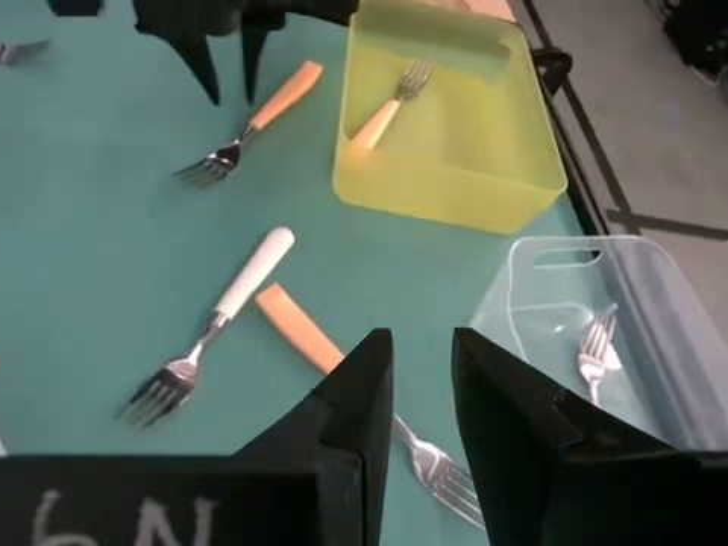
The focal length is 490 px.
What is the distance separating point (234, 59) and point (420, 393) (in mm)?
349

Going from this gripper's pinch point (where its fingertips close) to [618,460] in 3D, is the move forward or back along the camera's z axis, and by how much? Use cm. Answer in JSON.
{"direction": "back", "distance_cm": 6.0}

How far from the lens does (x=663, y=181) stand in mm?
2107

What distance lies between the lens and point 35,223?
32.2cm

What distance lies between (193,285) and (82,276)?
0.213 ft

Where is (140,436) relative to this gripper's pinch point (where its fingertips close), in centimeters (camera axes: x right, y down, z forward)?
(-13.5, 7.0, 16.0)

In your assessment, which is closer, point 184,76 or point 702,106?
point 184,76

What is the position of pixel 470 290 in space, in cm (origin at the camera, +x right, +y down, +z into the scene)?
(8.4, 1.3, 38.5)

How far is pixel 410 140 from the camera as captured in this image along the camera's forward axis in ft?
1.53

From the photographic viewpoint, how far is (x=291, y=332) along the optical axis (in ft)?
1.04

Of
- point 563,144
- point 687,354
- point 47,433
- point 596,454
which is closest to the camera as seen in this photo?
point 596,454

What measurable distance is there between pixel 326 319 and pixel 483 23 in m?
0.39

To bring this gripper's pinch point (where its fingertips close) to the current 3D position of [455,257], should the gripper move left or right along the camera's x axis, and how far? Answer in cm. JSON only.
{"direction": "right", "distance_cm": 6.0}

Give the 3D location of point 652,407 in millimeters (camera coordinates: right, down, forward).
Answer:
(217, 101, 358)

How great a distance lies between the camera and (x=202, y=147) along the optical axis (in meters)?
0.39

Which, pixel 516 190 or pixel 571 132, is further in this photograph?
pixel 571 132

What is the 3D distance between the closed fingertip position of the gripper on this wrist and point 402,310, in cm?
25.0

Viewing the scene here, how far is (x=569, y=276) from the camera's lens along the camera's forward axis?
420 millimetres

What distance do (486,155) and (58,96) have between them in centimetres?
37.0

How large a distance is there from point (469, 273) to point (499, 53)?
28.8 centimetres

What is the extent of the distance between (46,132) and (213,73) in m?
0.13

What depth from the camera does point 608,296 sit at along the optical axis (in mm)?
401

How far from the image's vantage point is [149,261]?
0.33 meters

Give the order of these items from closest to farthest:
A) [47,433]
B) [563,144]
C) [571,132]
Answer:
[47,433] < [563,144] < [571,132]

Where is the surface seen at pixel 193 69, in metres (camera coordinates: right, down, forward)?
(-0.117, -0.141, 0.343)

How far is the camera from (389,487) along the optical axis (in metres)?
0.29

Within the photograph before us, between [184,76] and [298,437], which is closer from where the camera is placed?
[298,437]
